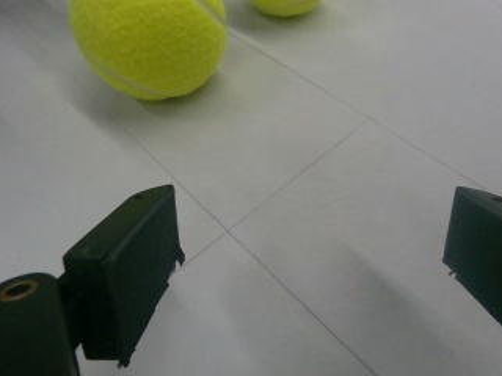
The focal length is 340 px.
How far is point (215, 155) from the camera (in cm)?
15.5
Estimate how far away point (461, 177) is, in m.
0.152
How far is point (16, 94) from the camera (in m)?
0.175
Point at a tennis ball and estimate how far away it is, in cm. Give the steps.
Pixel: (149, 41)
Edges: (80, 50), (223, 50)
Span in pixels = 223 - 80 = 143 px
Actual span ≈ 5.9 cm
Depth = focal length · actual span / span in pixels = 340 · 5.9 / 143 = 14.0 cm
